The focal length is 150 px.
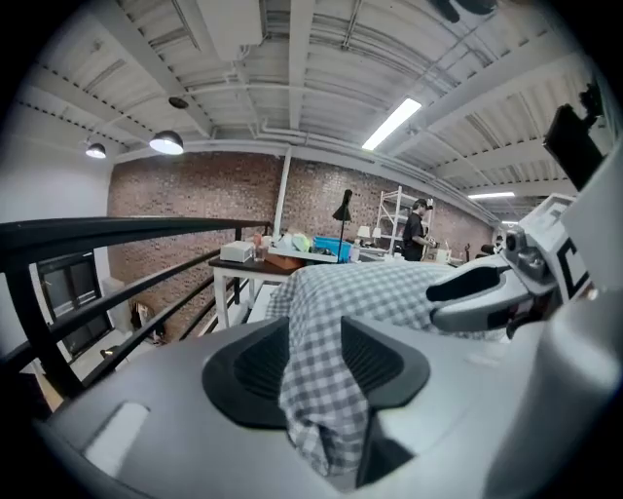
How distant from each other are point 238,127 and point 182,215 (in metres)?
2.29

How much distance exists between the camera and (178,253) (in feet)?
8.68

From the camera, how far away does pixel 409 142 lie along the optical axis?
1879 millimetres

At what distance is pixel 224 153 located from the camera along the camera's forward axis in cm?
253.0

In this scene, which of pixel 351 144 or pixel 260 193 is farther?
pixel 260 193

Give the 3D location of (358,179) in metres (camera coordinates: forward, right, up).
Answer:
(2.976, 0.942, 1.445)

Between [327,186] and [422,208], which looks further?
[327,186]

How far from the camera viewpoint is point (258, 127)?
2146 mm

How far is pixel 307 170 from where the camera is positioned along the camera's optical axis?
9.231 feet

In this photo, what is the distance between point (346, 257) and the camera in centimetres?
117.2

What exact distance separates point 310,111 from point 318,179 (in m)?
1.29

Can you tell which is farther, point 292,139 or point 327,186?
point 327,186

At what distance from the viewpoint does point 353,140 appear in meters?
2.68

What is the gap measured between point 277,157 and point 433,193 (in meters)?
4.00

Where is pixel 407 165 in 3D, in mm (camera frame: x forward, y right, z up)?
(2525, 1896, 1672)

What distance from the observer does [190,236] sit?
264.7 cm

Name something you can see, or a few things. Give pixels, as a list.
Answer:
- checked pillowcase (320, 390)

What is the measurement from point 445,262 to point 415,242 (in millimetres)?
595
